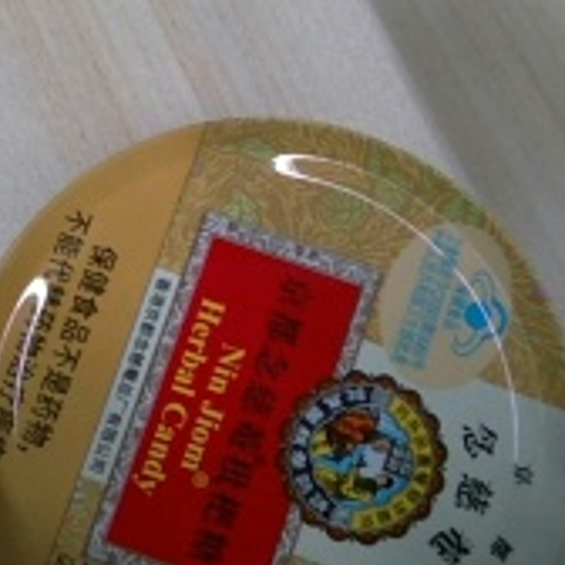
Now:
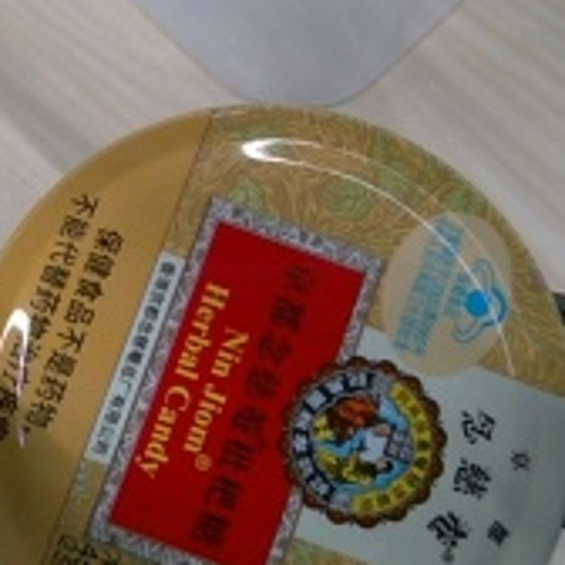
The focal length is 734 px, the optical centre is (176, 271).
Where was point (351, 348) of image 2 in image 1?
moved
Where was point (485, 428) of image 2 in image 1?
moved
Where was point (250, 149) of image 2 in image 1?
moved
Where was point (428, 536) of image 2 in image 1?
moved
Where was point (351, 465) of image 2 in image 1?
moved
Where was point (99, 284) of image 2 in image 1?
moved
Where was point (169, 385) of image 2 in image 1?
moved
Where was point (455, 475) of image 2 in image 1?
moved
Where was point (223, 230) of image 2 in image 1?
moved
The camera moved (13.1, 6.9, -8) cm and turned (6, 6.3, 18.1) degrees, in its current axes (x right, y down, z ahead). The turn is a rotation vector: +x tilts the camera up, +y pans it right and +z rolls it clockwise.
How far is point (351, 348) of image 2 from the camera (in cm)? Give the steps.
In image 1: it moved, so can't triangulate
Depth ≈ 7.2 cm
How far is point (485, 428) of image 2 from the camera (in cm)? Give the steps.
In image 1: it moved, so can't triangulate
Depth ≈ 7.0 cm
